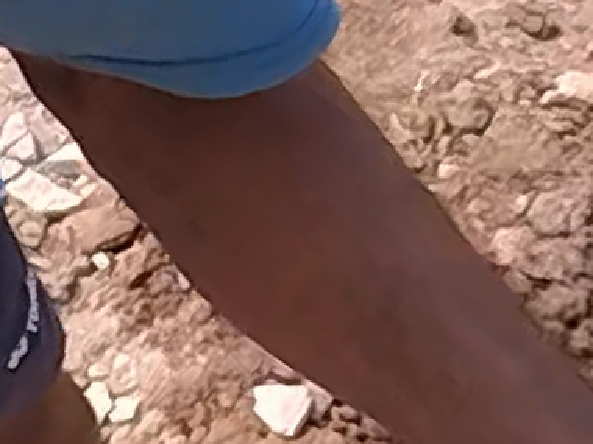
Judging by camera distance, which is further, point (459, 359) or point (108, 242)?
point (108, 242)

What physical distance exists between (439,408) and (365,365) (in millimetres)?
25

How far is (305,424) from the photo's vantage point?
1302mm

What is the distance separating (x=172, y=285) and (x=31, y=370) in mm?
711

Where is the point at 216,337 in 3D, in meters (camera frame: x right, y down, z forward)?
(-0.108, 0.155, 1.393)

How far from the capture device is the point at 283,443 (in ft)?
4.235

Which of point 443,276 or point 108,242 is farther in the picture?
point 108,242

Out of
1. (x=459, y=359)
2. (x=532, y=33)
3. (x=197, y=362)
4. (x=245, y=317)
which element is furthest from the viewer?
(x=532, y=33)

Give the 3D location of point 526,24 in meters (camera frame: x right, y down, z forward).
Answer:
(0.381, -0.328, 1.730)

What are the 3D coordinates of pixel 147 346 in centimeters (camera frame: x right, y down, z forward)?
(-20.4, 17.1, 142.0)

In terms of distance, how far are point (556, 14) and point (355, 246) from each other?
1.537 meters

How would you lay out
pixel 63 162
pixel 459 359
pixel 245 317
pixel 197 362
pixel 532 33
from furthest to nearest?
pixel 532 33, pixel 63 162, pixel 197 362, pixel 245 317, pixel 459 359

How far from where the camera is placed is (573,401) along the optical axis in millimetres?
274

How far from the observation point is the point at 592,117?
1580 millimetres

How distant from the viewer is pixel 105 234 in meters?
1.492

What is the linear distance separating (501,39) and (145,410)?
0.842 meters

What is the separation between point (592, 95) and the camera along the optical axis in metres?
1.603

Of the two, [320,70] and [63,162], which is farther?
[63,162]

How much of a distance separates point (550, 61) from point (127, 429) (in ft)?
2.933

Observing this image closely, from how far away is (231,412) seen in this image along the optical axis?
1327 mm

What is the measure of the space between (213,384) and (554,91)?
710 mm

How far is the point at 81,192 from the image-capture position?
1518mm

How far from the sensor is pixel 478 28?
67.68 inches
